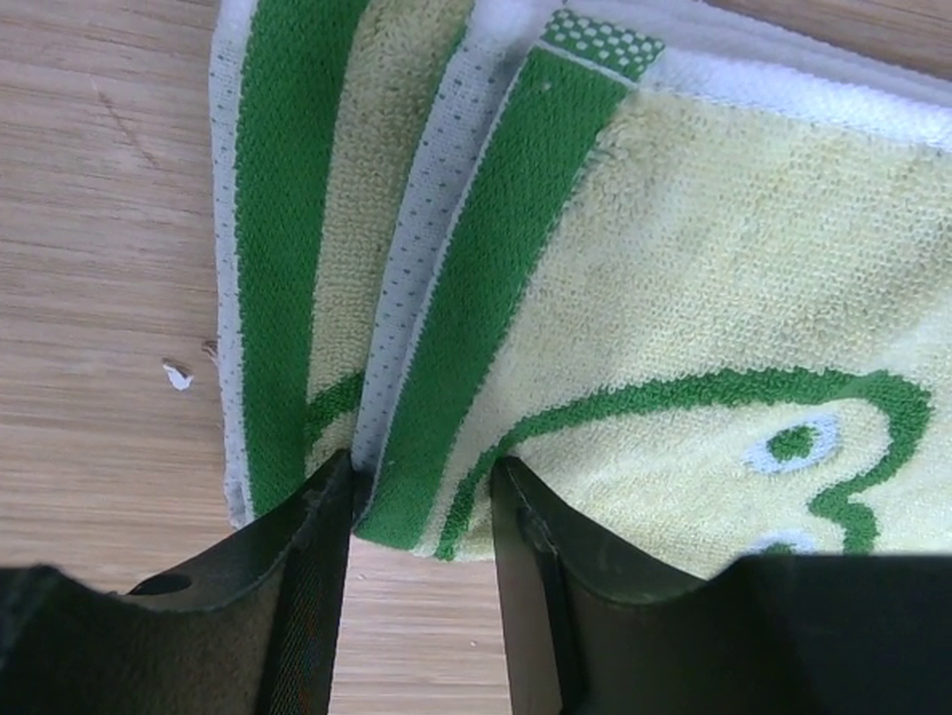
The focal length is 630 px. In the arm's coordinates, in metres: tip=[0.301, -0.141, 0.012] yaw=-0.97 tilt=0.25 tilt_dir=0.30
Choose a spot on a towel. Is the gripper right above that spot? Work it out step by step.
Towel: at (683, 305)
Spot straight below the gripper: (426, 465)
Offset right in the image ≈ 0.050 m
Offset up in the image ≈ 0.045 m
Image right, in the arm's axes = (cos(yaw), sin(yaw)) = (cos(-0.97), sin(-0.97)) = (0.565, -0.825)
Image up, in the arm's axes = (-sin(yaw), cos(yaw)) = (0.825, 0.565)
Move = offset right × image right + offset up × image up = 0.050 × (0.565, -0.825) + 0.045 × (0.825, 0.565) = (0.065, -0.016) m
Goal = tip + move = (0.301, -0.141) + (0.065, -0.016) = (0.366, -0.157) m
Length of the move = √(0.065² + (-0.016)²) = 0.067 m
Lined up (within 0.02 m)? 0.067 ≥ 0.02, so no
